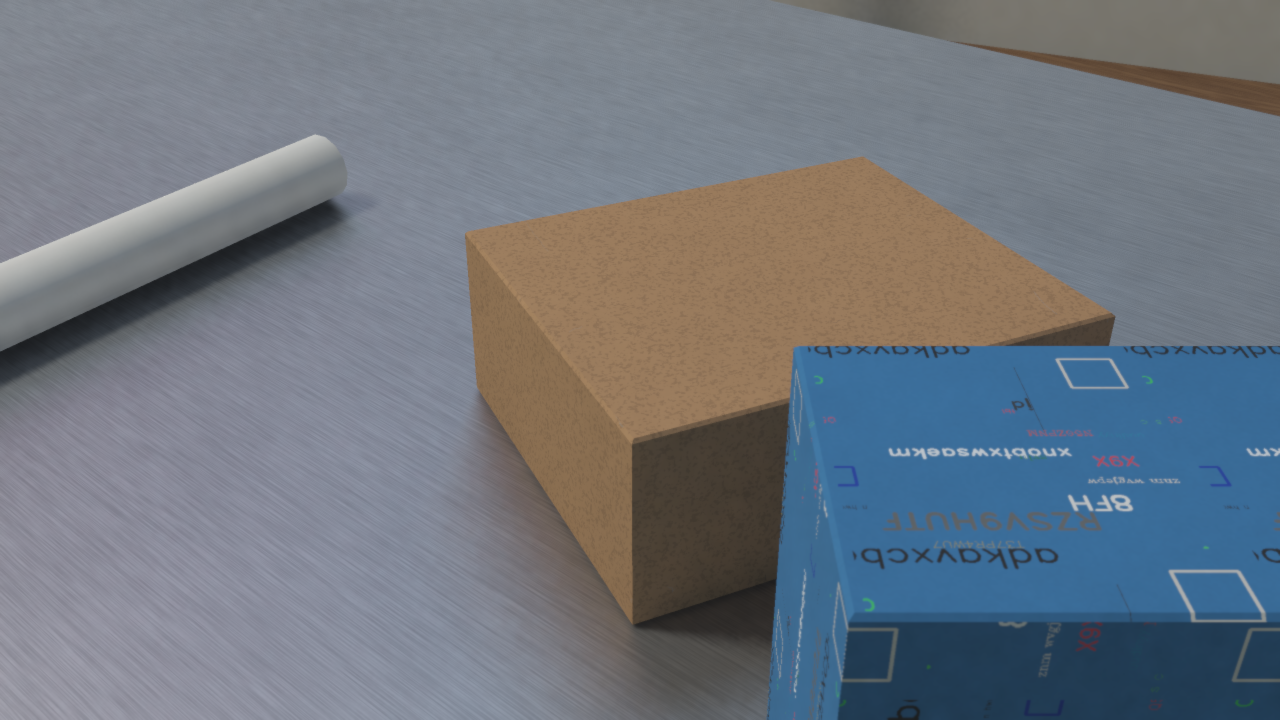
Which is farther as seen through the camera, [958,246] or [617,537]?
[958,246]

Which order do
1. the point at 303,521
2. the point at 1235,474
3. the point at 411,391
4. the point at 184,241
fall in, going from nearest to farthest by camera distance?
the point at 1235,474
the point at 303,521
the point at 411,391
the point at 184,241

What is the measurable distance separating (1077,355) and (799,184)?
7.07 inches

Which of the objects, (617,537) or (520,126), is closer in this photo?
(617,537)

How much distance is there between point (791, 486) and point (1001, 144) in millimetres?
373

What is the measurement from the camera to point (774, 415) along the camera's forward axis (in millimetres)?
283

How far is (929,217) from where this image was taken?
1.195ft

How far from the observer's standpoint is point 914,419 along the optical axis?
198 millimetres

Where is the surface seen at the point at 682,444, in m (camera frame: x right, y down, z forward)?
(0.009, 0.018, 0.276)

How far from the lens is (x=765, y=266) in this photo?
338 mm

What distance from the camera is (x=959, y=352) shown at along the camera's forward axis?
215 mm

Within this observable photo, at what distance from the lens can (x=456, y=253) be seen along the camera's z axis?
0.462 m

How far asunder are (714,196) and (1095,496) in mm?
211

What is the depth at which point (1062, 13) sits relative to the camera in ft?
10.908

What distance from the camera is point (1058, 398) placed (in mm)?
203

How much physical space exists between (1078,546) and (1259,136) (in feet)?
1.503

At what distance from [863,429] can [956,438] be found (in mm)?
14

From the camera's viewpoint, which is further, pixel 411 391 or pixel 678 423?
pixel 411 391

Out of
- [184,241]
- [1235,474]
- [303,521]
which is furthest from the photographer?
[184,241]

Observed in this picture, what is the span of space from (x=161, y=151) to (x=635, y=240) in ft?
0.934

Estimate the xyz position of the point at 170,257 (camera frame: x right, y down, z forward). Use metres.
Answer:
(-0.159, -0.035, 0.434)

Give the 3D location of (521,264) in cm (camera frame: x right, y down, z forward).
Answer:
(-3.1, -2.5, 33.9)

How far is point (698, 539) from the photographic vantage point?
0.292 m
